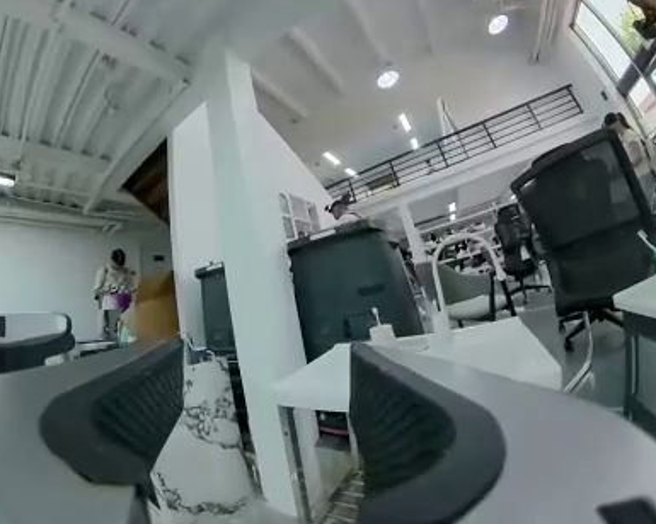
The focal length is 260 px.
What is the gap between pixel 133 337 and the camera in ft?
4.95

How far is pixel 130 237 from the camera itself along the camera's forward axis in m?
3.37

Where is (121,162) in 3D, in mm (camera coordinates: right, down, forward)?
(-2064, -978, 1950)

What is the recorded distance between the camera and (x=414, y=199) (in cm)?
578.5

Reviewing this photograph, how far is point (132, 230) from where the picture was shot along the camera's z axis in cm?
340.6

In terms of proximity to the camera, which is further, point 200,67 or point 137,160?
point 137,160

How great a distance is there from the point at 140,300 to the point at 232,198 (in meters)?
1.16

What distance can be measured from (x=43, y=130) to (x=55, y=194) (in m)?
1.50

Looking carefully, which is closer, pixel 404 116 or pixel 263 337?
pixel 263 337

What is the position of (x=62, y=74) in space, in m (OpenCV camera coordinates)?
(-1.941, -1.386, 0.960)

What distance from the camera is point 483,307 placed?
1.38 m

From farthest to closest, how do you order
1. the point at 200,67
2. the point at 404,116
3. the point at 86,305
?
the point at 404,116 → the point at 86,305 → the point at 200,67

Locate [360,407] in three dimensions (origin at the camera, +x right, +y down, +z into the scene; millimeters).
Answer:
(13, 53, 91)

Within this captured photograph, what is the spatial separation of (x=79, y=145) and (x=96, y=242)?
1.83 meters

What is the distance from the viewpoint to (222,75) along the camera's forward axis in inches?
46.23

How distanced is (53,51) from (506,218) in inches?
182.09

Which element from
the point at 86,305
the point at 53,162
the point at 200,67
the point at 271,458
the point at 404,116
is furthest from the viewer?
the point at 404,116

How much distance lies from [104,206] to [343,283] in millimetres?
3690

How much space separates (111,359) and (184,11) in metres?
2.03

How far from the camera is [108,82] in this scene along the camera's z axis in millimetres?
1231

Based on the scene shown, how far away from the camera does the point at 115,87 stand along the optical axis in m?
1.31

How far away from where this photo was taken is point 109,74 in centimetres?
117.5

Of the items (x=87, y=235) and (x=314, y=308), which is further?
(x=87, y=235)
